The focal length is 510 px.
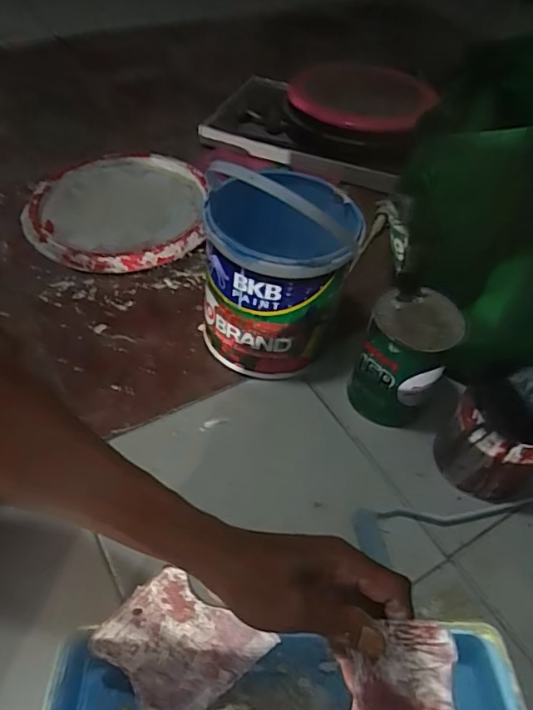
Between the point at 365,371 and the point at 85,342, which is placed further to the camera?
the point at 85,342

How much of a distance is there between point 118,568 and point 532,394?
1.469 feet

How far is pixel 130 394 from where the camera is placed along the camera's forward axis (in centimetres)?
63.4

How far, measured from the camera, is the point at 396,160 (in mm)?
884

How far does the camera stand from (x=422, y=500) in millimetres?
561

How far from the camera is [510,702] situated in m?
0.385

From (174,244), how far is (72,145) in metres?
0.389

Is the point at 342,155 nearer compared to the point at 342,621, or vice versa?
the point at 342,621

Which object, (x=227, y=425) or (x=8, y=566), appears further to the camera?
(x=227, y=425)

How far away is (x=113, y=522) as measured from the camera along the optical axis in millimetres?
342

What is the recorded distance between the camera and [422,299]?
0.568 meters

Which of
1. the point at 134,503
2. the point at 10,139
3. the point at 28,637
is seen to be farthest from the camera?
the point at 10,139

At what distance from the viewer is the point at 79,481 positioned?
34.6 centimetres

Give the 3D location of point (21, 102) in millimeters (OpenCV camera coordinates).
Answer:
(-502, -515, 1055)

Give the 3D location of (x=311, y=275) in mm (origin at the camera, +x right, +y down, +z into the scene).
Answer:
(46, -82, 531)

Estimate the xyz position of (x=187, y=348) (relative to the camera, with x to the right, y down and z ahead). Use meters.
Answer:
(-0.106, -0.008, 0.687)

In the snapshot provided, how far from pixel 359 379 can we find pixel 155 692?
370mm

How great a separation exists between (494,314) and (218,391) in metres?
0.362

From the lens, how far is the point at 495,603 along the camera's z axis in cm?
49.6

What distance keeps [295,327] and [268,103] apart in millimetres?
610

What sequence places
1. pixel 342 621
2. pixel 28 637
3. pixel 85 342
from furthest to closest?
pixel 85 342, pixel 28 637, pixel 342 621

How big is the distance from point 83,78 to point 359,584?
1233mm

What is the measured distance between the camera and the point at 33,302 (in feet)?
2.368
